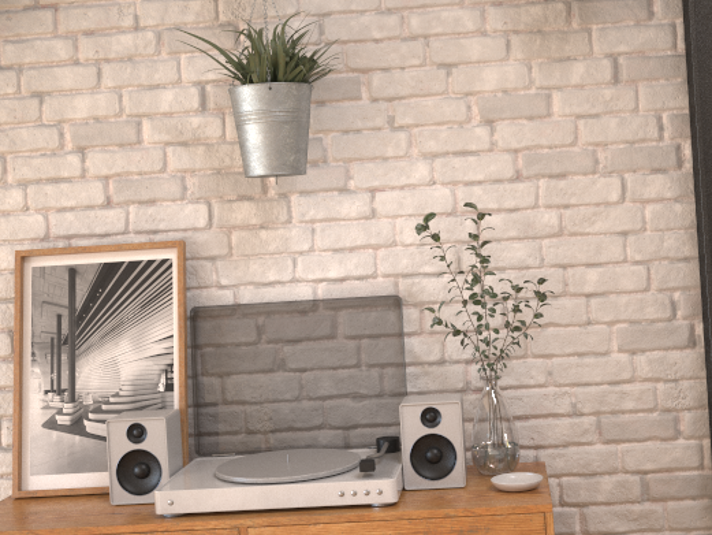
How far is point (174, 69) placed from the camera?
2970mm

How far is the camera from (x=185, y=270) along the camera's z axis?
293 cm

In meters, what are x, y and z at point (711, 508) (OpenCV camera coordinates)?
(0.84, 0.57, 2.86)

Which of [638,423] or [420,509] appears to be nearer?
[420,509]

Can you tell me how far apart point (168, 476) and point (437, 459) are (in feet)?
1.95

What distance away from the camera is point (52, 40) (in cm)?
300

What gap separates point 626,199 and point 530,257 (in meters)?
0.27

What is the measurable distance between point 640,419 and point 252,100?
46.4 inches

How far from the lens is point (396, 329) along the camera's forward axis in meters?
2.91

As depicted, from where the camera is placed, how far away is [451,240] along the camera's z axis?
2.90 metres

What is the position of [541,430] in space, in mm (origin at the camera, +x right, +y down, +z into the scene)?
(446, 389, 2897)

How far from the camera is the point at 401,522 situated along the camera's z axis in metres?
2.48

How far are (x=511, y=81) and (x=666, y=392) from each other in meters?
0.83

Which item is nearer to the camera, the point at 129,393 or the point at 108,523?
the point at 108,523

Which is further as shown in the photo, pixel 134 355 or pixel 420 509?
pixel 134 355

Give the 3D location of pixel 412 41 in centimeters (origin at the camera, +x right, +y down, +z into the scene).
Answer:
(14, -54, 290)

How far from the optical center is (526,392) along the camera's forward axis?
2899mm

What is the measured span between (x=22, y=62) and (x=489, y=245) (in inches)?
48.4

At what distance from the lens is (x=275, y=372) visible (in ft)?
9.67

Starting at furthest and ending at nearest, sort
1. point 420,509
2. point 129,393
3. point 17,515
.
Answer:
point 129,393
point 17,515
point 420,509

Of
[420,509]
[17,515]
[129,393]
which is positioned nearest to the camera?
[420,509]

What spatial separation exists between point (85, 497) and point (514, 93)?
137cm

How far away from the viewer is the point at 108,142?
2.99 meters
